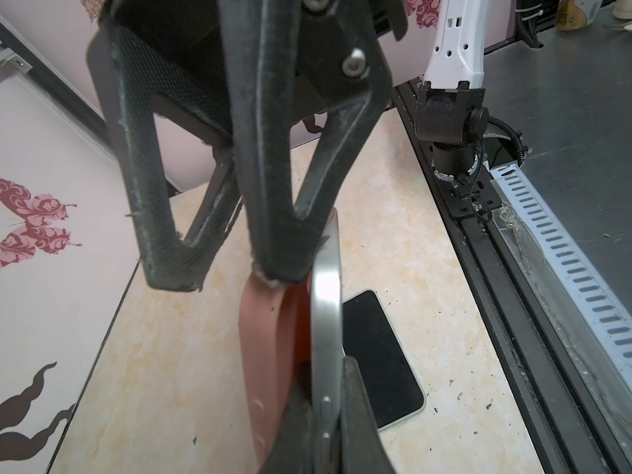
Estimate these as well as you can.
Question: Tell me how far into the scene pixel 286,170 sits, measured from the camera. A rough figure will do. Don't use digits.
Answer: Six centimetres.

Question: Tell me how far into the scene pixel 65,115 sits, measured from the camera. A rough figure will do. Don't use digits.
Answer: Sixty-six centimetres.

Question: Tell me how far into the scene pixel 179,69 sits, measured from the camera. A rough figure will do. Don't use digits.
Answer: Ten centimetres.

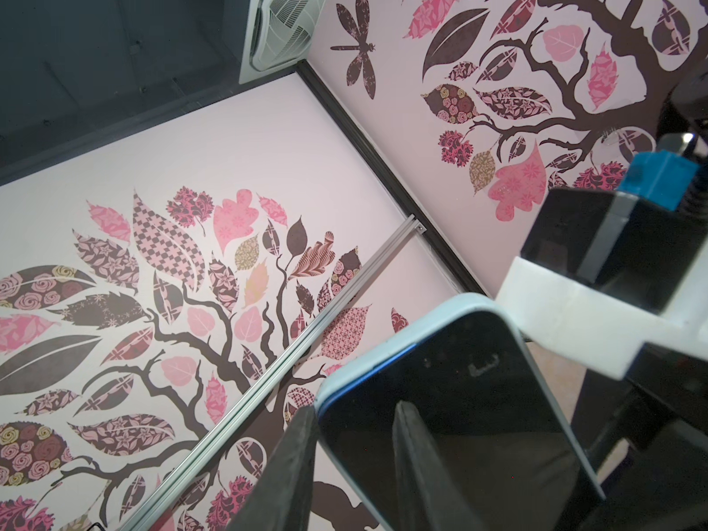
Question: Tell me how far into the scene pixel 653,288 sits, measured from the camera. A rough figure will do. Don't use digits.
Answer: Eight centimetres.

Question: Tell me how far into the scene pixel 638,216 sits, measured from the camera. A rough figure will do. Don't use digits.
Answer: Eight centimetres.

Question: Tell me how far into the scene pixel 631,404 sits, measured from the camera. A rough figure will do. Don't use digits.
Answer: Twelve centimetres.

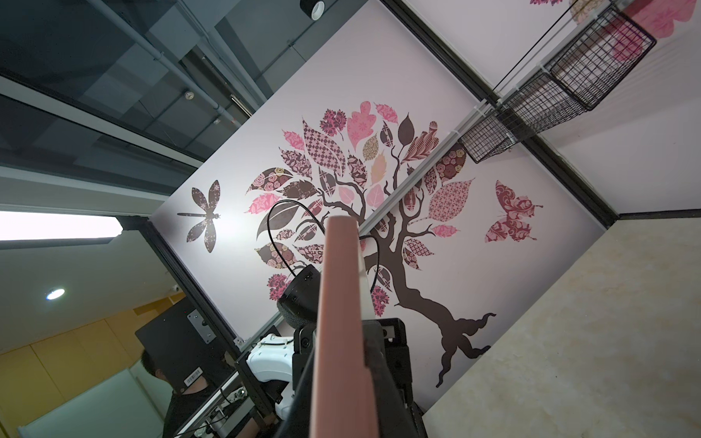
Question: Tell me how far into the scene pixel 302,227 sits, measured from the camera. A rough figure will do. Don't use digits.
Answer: Eighty-one centimetres.

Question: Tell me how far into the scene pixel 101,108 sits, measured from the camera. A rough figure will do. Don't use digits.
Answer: One hundred seventy-nine centimetres.

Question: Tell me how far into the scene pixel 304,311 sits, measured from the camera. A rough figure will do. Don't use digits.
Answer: Thirty-one centimetres.

